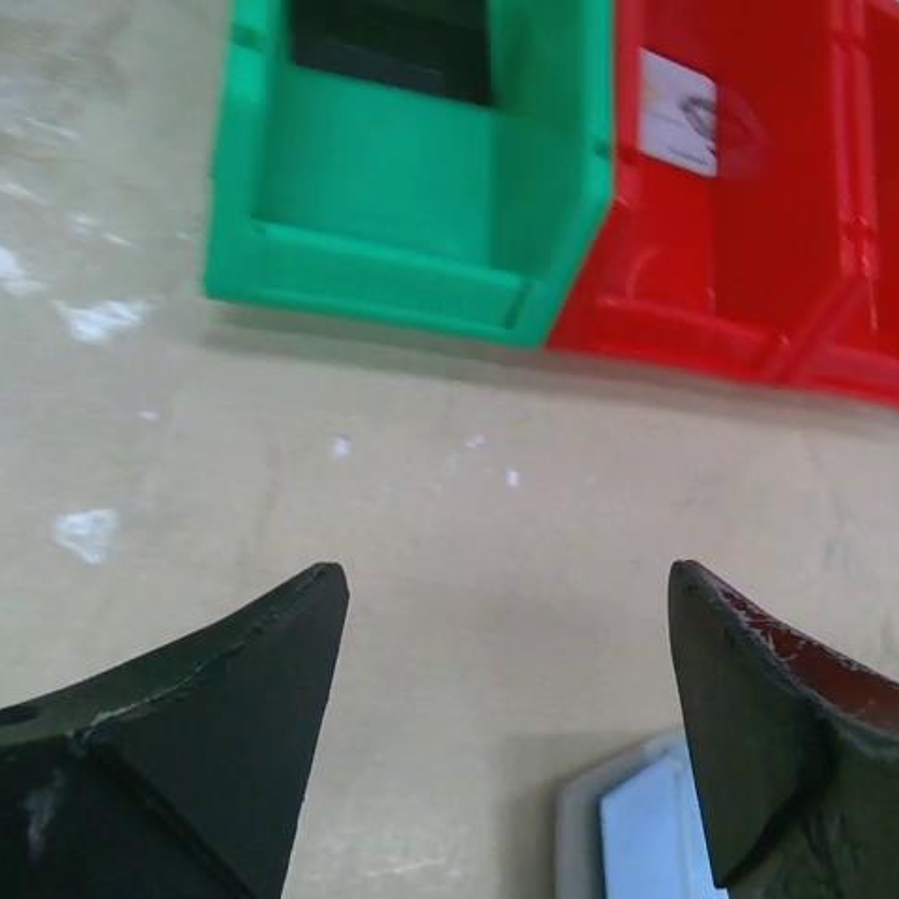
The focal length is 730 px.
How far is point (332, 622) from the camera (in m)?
0.140
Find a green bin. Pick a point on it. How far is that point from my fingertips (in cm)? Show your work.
Where the fingertips would meet: pixel (504, 578), depth ≈ 14.8 cm
Green bin: pixel (371, 201), depth ≈ 28.5 cm
Forward = object depth - fingertip depth = 28.5 - 14.8 = 13.7 cm
Right of the fingertips ≈ -6.0 cm
Down from the fingertips ≈ -12.5 cm
Total distance = √(forward² + right² + down²) = √(13.7² + (-6.0)² + (-12.5)²) = 19.5 cm
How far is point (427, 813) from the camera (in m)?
0.270
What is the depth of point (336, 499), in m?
0.267
